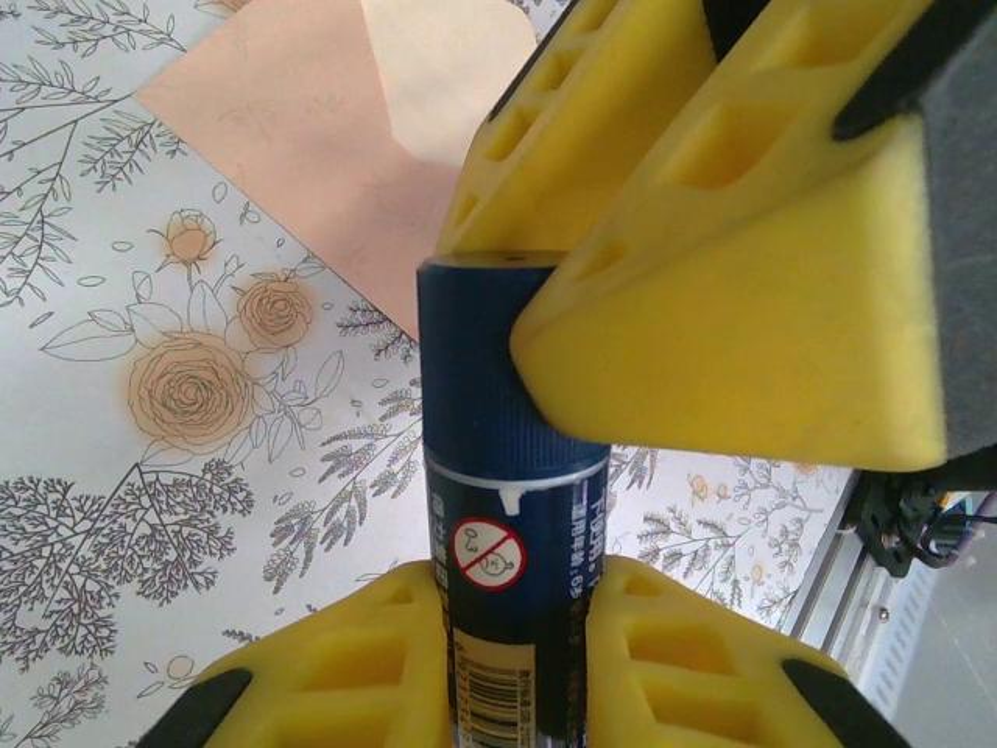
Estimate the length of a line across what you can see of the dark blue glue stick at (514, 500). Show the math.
Real span ≈ 2.3 cm
Edge pixels: (428, 504), (607, 497)
Apparent span = √((607 − 428)² + (504 − 497)²) = 179 px
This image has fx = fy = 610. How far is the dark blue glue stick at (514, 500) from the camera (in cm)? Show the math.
Depth = focal length × real span ÷ apparent span = 610 × 2.3 ÷ 179 = 7.8 cm
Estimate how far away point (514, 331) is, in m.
0.066
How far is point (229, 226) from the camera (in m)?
0.226
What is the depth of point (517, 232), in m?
0.087
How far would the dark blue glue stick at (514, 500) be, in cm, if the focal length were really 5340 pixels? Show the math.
Depth = focal length × real span ÷ apparent span = 5340 × 2.3 ÷ 179 = 68.6 cm
